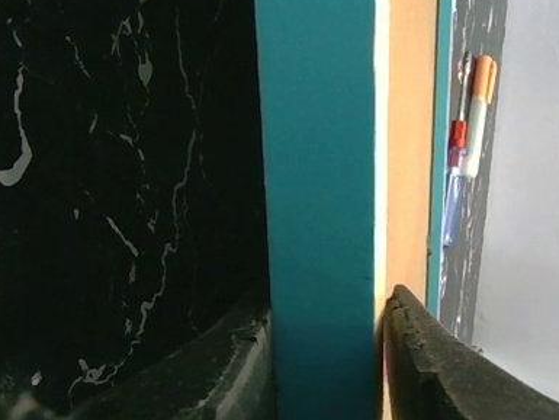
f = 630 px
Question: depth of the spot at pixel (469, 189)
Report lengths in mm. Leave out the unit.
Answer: 633

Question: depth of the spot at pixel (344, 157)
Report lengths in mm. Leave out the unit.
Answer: 103

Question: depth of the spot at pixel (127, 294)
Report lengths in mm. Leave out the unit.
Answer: 176

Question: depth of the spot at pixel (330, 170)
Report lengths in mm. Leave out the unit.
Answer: 104

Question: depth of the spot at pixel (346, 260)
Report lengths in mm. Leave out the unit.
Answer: 109

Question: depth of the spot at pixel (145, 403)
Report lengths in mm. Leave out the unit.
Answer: 79

